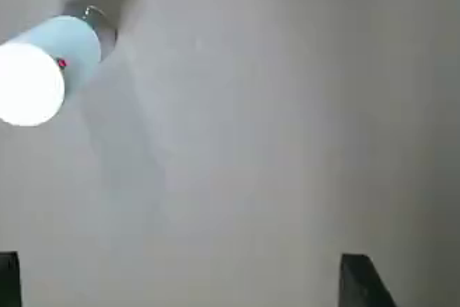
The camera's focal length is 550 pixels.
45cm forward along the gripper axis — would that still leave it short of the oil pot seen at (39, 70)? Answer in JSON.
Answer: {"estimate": false}
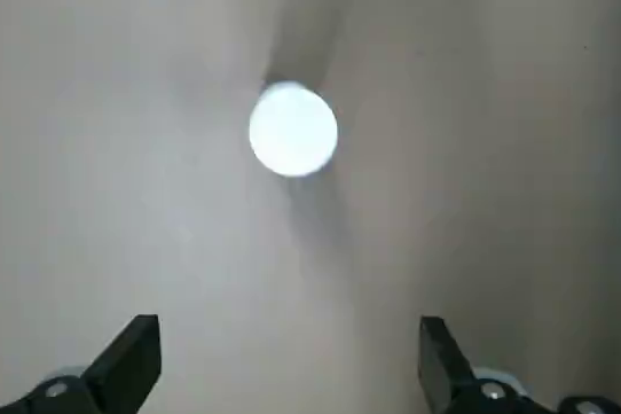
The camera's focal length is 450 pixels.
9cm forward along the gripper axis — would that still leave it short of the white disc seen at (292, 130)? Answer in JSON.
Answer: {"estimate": true}
